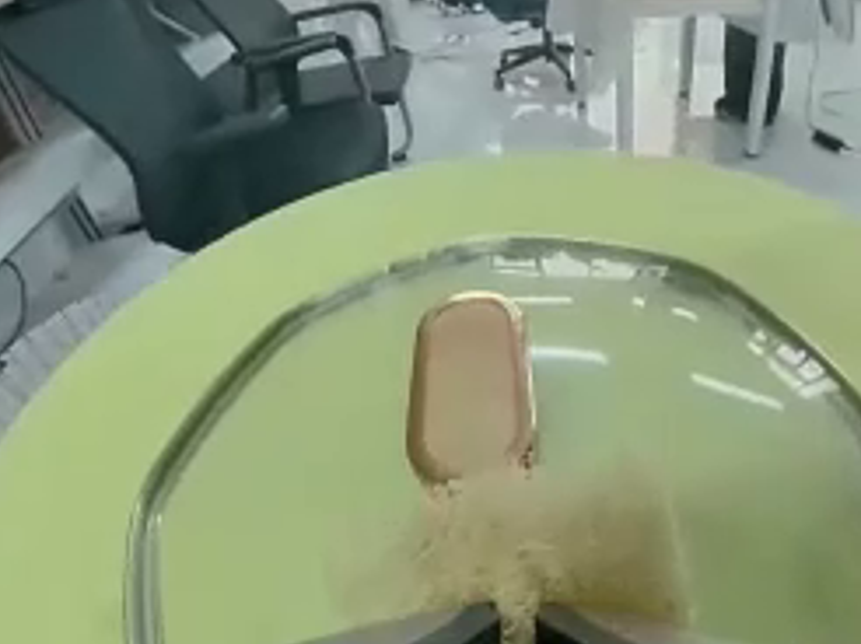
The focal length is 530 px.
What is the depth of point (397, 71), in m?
1.595
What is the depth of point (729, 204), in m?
0.325
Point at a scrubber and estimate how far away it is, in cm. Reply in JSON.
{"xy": [523, 544], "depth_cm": 10.8}
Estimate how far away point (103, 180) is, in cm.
173.4
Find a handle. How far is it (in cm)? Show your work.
Position in the image: (470, 393)
Edge pixels: (411, 388), (530, 388)
Size in pixels = 530 − 411 = 119 px
True size ≈ 3.4 cm
Depth = focal length × true size ÷ size in pixels = 530 × 3.4 ÷ 119 = 15.1 cm
